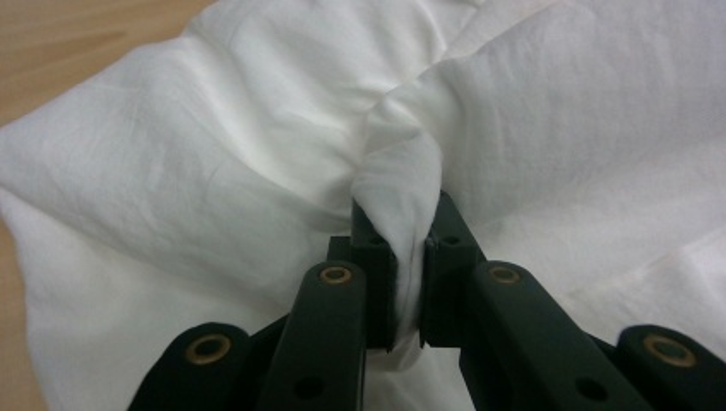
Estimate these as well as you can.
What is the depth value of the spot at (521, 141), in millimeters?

109

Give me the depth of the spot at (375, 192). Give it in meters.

0.087

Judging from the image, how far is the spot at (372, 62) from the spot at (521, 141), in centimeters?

6.1

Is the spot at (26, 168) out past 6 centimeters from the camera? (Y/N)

Y

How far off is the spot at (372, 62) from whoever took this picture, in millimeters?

136

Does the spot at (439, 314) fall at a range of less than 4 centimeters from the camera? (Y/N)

N

